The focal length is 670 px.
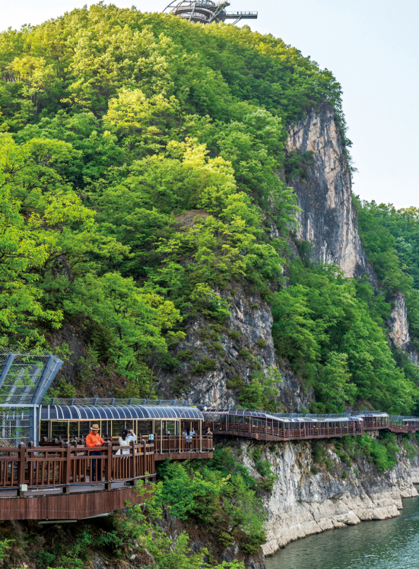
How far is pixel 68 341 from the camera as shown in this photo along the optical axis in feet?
115

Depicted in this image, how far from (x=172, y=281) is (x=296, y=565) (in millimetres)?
21131

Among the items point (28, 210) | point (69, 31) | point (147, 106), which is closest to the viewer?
point (28, 210)

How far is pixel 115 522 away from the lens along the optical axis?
55.8 ft

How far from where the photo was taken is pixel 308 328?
62.8 metres

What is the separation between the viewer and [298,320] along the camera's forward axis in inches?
2325

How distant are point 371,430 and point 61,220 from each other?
4373 cm

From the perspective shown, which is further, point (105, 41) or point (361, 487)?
point (105, 41)

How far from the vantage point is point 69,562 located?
573 inches

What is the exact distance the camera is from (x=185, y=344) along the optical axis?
46.5 meters

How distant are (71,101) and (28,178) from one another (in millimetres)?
39391

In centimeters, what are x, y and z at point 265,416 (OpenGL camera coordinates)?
(361, -858, -4350)

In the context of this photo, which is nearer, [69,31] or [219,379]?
[219,379]

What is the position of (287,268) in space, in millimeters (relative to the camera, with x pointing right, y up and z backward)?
(8229, 1649, -71123)

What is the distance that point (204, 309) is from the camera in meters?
48.6

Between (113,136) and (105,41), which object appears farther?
(105,41)

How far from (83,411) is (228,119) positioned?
5927 centimetres

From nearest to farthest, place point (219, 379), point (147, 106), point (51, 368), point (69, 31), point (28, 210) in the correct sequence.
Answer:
point (51, 368)
point (28, 210)
point (219, 379)
point (147, 106)
point (69, 31)

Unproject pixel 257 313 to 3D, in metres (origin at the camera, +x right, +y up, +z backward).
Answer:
(3.87, -2.37, -54.15)

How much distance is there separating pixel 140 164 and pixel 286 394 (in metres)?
23.6

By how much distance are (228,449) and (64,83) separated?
51.9m

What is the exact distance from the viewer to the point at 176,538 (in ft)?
77.1

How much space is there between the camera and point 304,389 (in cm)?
6171
